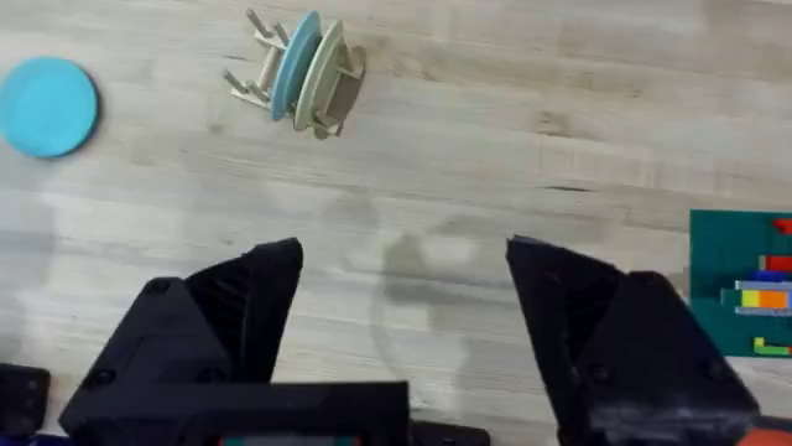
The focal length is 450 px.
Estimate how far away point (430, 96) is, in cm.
51.5
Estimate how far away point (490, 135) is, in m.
0.513
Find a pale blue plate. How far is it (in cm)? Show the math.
Position in the image: (47, 92)
Endpoints: (48, 57), (48, 156)
Size in pixels = 156 - 57 = 99 px
Real size ~ 11.5 cm
Distance = focal length * real size / size in pixels = 450 * 11.5 / 99 = 52.3 cm
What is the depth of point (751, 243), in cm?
50.1
